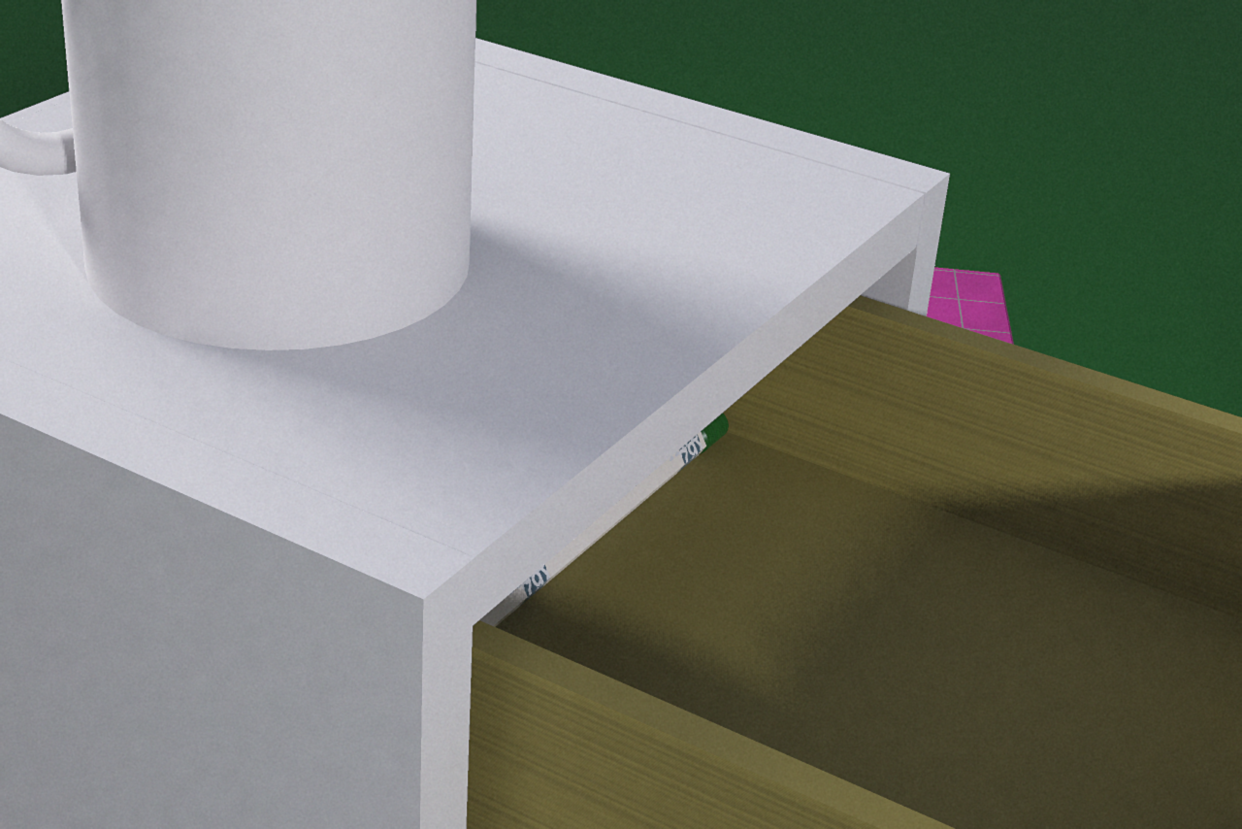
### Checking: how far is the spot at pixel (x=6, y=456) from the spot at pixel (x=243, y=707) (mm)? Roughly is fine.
71mm

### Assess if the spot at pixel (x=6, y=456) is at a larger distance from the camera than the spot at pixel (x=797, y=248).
nope

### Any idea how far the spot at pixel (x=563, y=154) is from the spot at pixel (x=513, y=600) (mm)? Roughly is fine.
126mm

